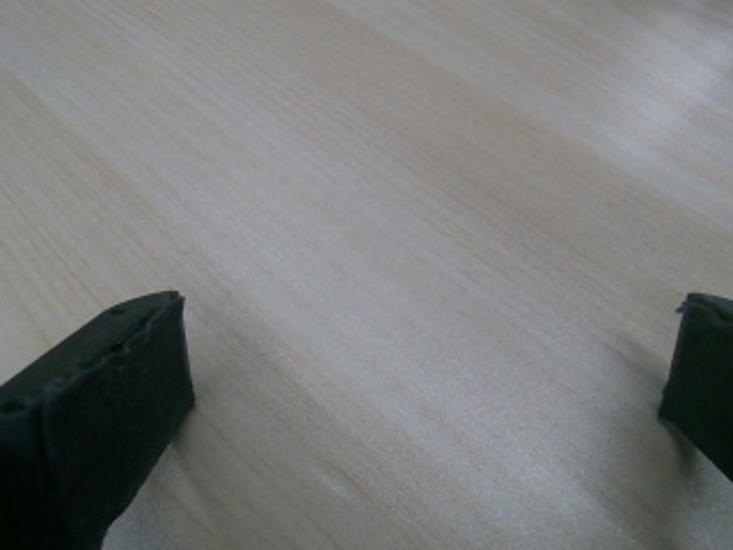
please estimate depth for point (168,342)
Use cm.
The depth is 7.8 centimeters.
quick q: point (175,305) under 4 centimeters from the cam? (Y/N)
N.
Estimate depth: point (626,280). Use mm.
The camera is 109 millimeters from point (626,280).
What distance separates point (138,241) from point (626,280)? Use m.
Around 0.111 meters, point to point.
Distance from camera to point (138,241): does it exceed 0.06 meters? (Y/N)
Y.
